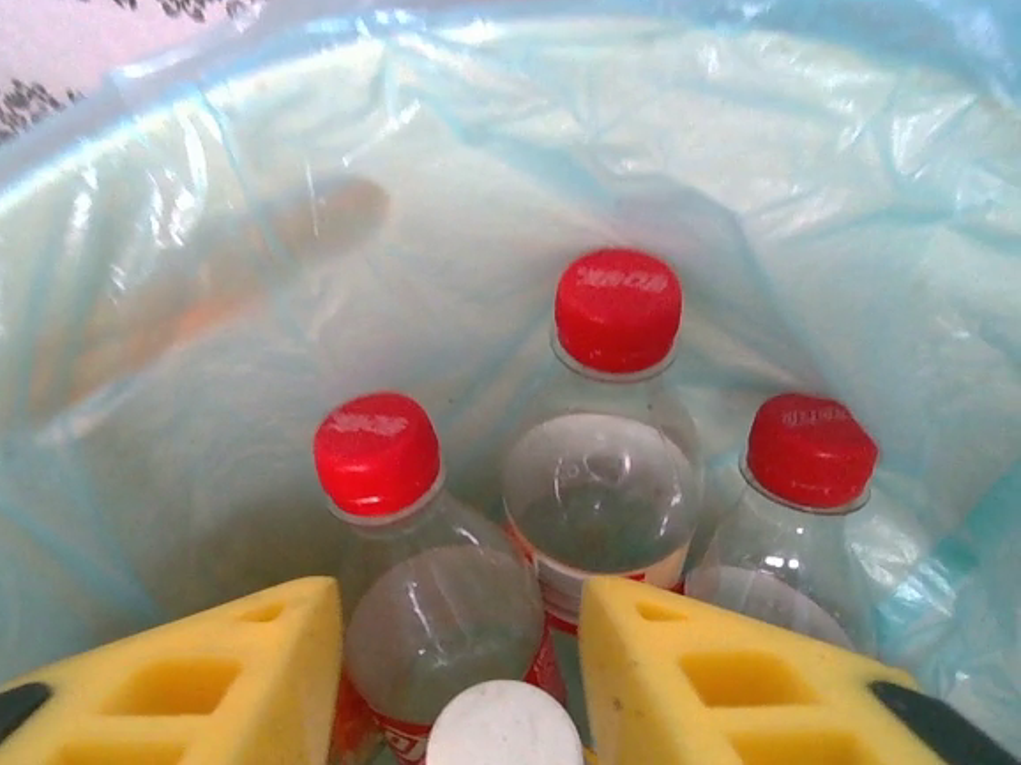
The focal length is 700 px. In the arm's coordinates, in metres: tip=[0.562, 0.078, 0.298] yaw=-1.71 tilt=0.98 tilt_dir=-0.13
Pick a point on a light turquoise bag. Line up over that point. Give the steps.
Light turquoise bag: at (156, 359)
Where the gripper would land: (460, 679)
Error right in the image ≈ -0.058 m
Error up in the image ≈ 0.048 m
Image right, in the arm's axes = (cos(yaw), sin(yaw)) = (cos(-1.71), sin(-1.71)) = (-0.139, -0.990)
Image up, in the arm's axes = (-sin(yaw), cos(yaw)) = (0.990, -0.139)
Move = error right × image right + error up × image up = -0.058 × (-0.139, -0.990) + 0.048 × (0.990, -0.139) = (0.056, 0.051) m
Goal = tip + move = (0.562, 0.078) + (0.056, 0.051) = (0.618, 0.129) m
Distance to move = √(0.056² + 0.051²) = 0.076 m
Lined up to begin with (within 0.02 m)? 0.076 ≥ 0.02, so no
